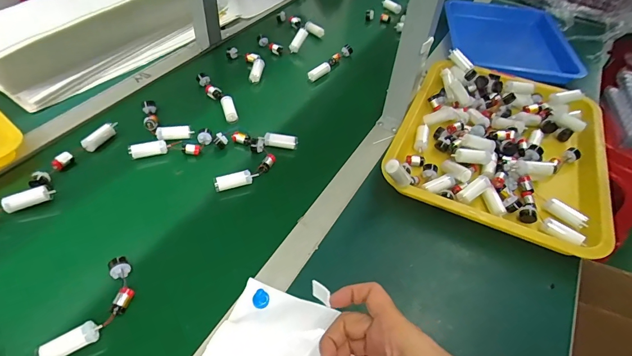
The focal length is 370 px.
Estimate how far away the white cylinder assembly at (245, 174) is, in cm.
54.5
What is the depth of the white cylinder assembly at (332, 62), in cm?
76.9
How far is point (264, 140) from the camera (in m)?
0.577
